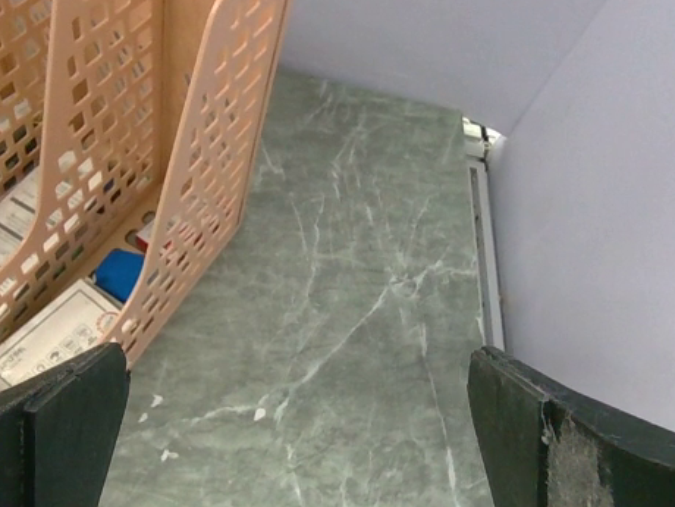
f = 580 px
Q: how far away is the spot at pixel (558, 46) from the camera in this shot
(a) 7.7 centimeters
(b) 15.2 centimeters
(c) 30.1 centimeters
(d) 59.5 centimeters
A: d
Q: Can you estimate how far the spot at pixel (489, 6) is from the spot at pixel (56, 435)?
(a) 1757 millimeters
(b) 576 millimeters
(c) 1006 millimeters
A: b
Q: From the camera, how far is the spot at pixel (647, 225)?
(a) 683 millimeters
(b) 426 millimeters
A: b
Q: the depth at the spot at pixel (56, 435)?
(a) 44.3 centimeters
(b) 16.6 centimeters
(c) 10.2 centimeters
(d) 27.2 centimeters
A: c
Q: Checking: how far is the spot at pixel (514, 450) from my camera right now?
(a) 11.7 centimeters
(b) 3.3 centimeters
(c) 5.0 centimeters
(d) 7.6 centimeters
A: a
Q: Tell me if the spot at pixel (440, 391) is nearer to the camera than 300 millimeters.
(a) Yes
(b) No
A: b
